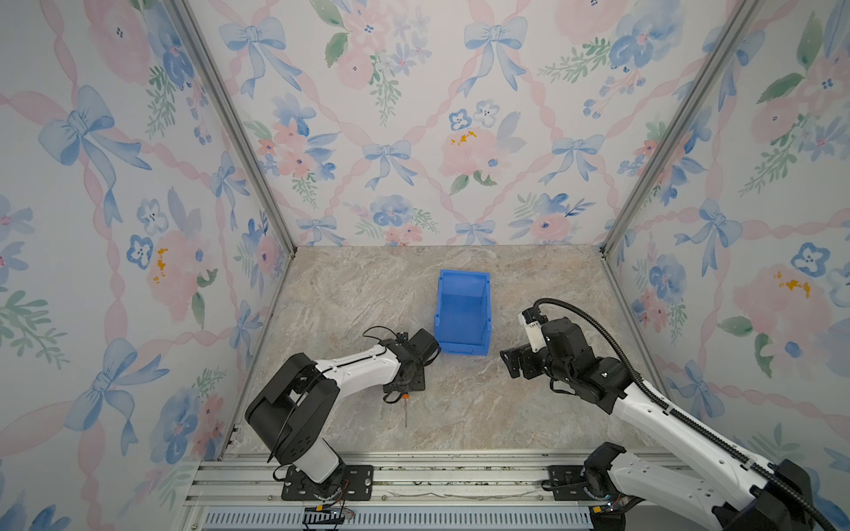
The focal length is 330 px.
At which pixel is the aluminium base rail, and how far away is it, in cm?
(399, 479), 77.5 cm
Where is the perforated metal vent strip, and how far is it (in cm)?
(280, 519), 71.5 cm
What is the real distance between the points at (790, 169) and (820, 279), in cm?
21.7
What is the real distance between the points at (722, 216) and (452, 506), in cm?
90.9
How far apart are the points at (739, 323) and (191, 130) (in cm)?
130.5
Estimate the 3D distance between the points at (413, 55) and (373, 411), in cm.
88.8
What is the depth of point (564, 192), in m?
1.074
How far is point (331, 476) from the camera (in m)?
0.652
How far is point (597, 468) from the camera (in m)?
0.664
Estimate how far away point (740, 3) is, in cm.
69.3
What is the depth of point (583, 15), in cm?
72.5
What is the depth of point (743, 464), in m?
0.422
